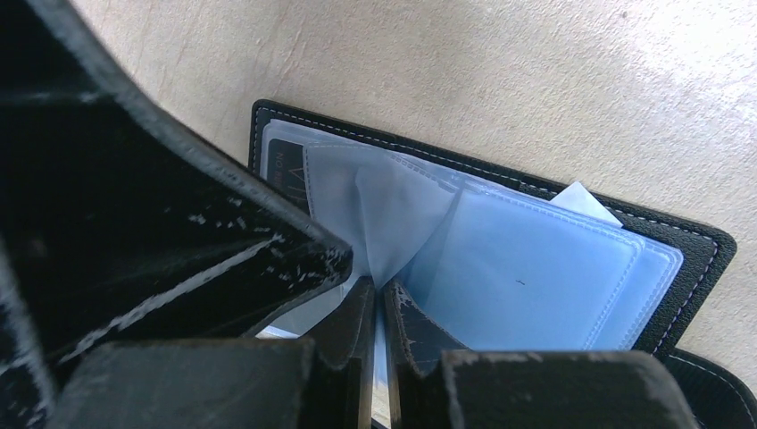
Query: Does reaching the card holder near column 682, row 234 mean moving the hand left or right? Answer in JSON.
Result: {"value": "right"}
